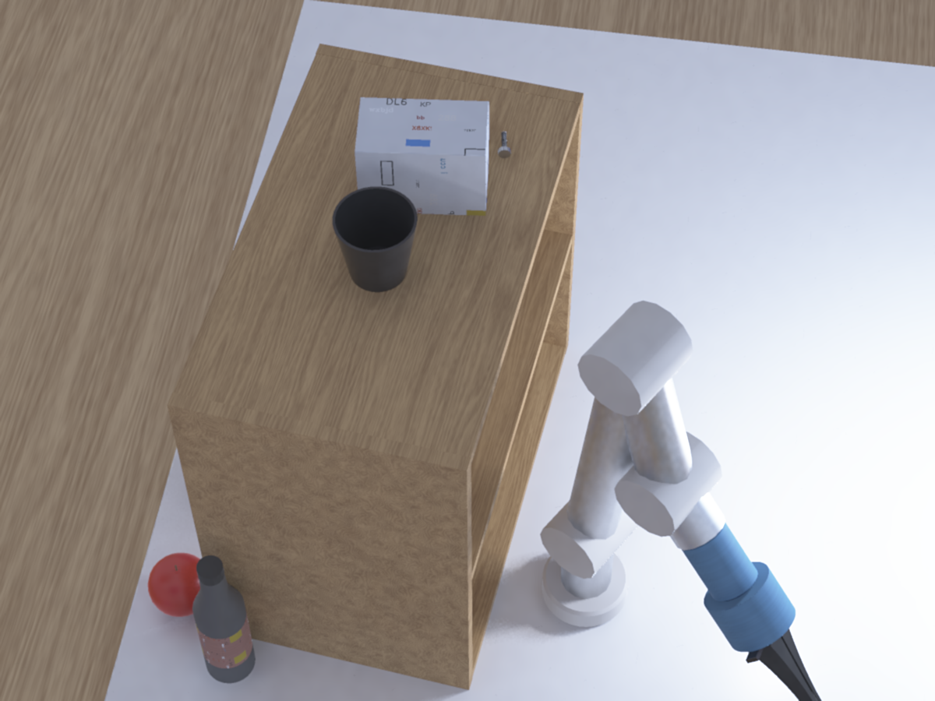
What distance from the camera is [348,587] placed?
2.25 metres

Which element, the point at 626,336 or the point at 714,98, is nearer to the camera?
the point at 626,336

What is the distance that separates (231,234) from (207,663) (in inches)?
63.67

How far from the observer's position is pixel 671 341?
6.545 ft

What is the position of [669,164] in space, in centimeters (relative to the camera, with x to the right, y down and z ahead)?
(29.2, -26.8, 286.8)

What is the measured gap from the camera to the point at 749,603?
216.4cm

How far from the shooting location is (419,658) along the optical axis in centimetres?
235.2

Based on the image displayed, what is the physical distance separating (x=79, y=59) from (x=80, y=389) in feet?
2.75

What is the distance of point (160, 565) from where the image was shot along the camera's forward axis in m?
2.41

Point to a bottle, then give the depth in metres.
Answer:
(222, 624), 2.277 metres

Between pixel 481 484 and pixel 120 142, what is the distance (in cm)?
197.7

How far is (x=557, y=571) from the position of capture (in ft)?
8.01

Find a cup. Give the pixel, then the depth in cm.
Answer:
(375,230), 213.1 cm

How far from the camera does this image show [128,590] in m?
3.41

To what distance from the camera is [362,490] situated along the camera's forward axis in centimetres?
206.9

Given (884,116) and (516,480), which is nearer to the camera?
(516,480)

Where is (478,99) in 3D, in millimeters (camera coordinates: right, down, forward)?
(13, -288, 2277)

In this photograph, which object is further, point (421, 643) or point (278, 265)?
point (421, 643)

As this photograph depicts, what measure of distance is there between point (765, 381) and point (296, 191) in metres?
0.77
